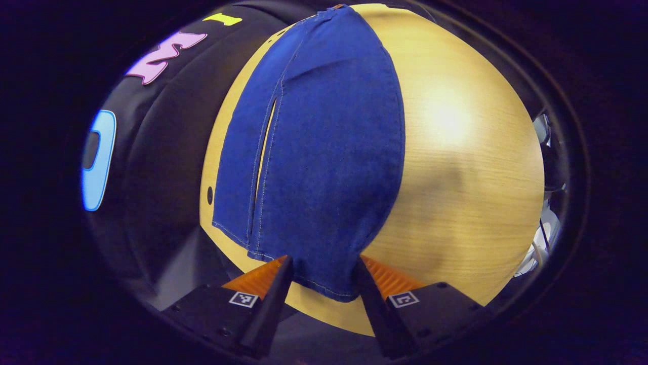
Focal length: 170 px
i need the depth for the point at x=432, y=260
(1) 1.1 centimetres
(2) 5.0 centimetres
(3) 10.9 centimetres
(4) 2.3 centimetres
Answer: 3
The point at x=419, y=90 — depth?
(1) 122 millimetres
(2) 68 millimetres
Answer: 1
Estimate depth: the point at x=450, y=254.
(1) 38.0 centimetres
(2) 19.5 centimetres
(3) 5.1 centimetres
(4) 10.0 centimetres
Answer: 4
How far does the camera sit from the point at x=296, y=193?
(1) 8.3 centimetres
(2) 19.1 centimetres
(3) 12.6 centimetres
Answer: 2
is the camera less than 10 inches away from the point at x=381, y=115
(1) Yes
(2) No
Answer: 1
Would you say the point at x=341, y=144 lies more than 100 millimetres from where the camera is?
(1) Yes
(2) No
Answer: 1
